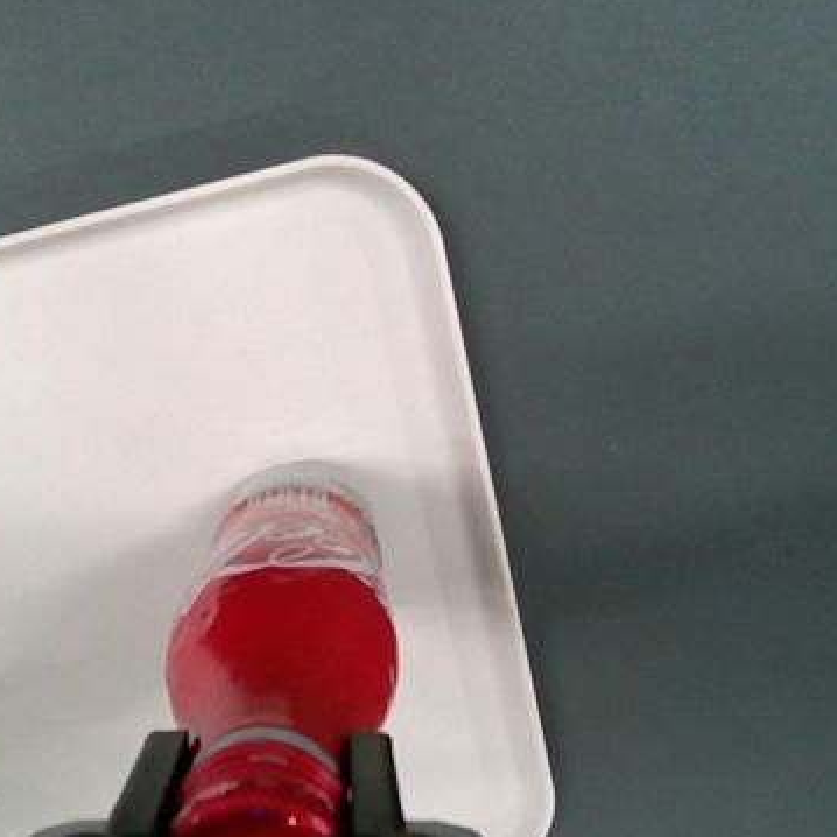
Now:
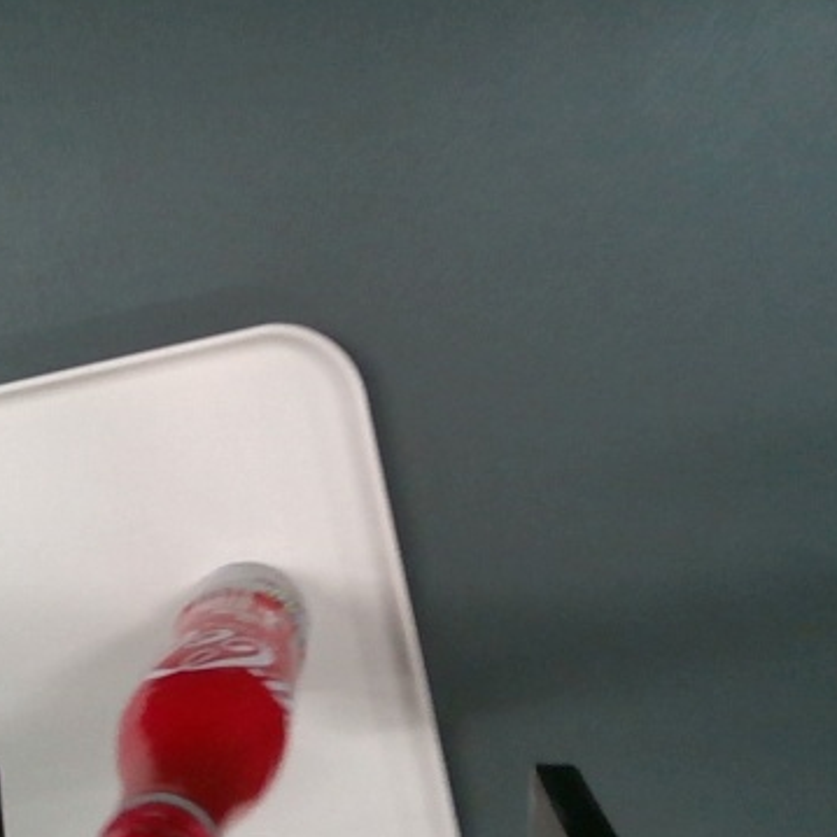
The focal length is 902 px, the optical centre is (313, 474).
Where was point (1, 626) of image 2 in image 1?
[0, 544]
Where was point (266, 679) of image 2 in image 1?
[368, 582]
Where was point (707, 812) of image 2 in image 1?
[831, 726]
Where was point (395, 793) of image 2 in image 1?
[476, 721]
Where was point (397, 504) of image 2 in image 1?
[479, 379]
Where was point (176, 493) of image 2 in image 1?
[209, 373]
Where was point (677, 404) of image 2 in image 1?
[817, 246]
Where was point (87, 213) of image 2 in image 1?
[83, 14]
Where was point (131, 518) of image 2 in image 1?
[155, 407]
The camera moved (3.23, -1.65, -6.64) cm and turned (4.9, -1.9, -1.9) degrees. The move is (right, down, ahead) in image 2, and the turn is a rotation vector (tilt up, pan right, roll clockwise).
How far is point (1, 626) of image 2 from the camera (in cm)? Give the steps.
Match in image 1: (0, 544)
Lens distortion: small
Corrected for the turn = (0, 544) rotated by (-4.9, 1.9, 1.9) degrees = (27, 611)
Disparity in x = 27 − 1 = 26 px
Pixels from centre = 27 − 313 = -286 px
Depth = (focal length × move right − pixels from centre × move ahead) / disparity = (902 × 3.23 − (-286) × (-6.64)) / 26 = (2913.46 − 1899.04) / 26 = 1014.42 / 26 = 39.0 cm
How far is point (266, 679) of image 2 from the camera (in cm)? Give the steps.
Match in image 1: (368, 582)
Lens distortion: small
Corrected for the turn = (368, 582) rotated by (-4.9, 1.9, 1.9) degrees = (394, 664)
Disparity in x = 394 − 266 = 128 px
Pixels from centre = 394 − 313 = 81 px
Depth = (focal length × move right − pixels from centre × move ahead) / disparity = (902 × 3.23 − 81 × (-6.64)) / 128 = (2913.46 − (-537.84)) / 128 = 3451.3 / 128 = 27.0 cm
